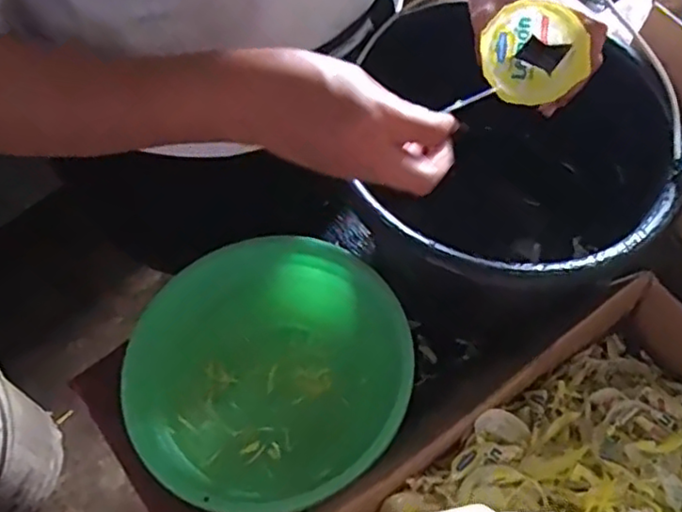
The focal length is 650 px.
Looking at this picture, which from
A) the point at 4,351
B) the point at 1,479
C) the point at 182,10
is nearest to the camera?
the point at 182,10

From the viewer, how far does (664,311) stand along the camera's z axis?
56.2 cm

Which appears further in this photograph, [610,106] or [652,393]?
[610,106]

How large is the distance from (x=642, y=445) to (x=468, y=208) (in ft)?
0.915

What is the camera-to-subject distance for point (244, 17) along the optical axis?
0.435 metres

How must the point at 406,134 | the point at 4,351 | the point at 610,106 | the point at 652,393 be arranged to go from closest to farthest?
1. the point at 406,134
2. the point at 652,393
3. the point at 610,106
4. the point at 4,351

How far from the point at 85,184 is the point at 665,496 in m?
1.214

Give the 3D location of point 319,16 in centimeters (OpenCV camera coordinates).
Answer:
(-1.5, -17.8, 47.8)

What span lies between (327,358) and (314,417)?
0.053 meters

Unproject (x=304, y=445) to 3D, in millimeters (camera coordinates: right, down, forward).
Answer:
(-28, 158, 569)

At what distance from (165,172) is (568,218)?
3.207 feet

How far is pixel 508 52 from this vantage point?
452 millimetres

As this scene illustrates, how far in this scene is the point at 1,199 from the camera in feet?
4.259

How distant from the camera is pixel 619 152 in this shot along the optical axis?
0.593 meters

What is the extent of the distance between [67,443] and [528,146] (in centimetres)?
107.5

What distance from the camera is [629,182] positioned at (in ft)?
1.935

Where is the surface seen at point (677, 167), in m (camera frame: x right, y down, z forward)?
(0.251, -0.066, 0.459)

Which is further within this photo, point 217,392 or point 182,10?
point 217,392

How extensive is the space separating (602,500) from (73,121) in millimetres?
485

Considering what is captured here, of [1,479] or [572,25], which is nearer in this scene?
[572,25]

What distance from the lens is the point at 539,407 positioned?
0.543 metres

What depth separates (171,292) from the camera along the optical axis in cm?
60.8

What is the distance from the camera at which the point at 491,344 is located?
61.6cm
